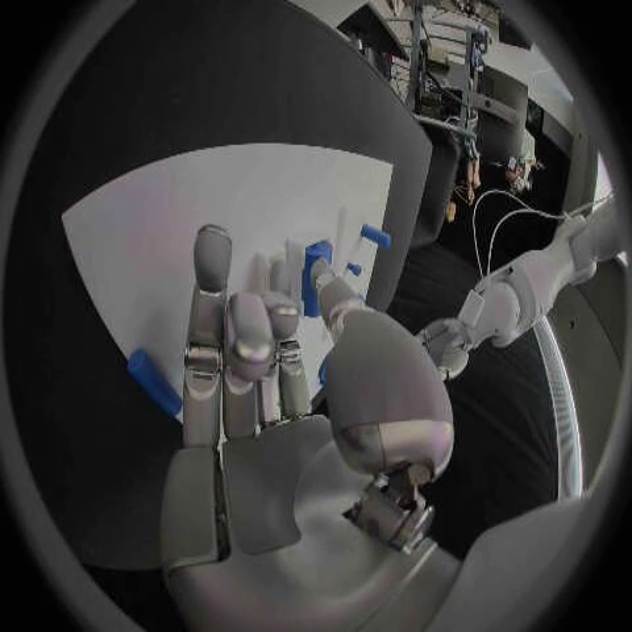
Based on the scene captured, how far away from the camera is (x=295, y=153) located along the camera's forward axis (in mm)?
116

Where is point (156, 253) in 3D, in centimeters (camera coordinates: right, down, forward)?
(-8.6, -2.8, 7.5)

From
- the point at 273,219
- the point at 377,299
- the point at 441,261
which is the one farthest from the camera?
the point at 441,261

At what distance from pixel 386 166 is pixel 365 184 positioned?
0.259ft

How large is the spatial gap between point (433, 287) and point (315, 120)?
2.029 m

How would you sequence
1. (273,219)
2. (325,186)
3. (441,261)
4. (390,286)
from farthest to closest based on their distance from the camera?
1. (441,261)
2. (390,286)
3. (325,186)
4. (273,219)

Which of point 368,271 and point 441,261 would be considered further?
point 441,261

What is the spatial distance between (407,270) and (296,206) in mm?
2014

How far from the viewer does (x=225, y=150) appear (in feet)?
0.266

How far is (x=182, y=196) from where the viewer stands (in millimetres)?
74

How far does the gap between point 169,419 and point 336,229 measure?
0.231 meters

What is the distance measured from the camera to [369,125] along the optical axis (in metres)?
0.165

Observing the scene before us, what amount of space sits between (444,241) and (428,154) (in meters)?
2.989

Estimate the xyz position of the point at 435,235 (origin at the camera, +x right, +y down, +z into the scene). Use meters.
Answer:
(1.026, -0.535, 1.198)

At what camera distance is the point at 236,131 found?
0.263 ft

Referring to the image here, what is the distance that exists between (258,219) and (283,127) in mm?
60

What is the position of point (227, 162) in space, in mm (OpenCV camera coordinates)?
(-50, -74, 85)

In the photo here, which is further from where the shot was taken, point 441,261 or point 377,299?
point 441,261

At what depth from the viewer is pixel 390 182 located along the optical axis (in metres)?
0.272

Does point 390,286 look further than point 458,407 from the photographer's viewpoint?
No

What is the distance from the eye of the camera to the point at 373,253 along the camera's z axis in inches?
12.92

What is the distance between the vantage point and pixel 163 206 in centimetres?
6.8

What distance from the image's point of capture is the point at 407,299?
1.473m
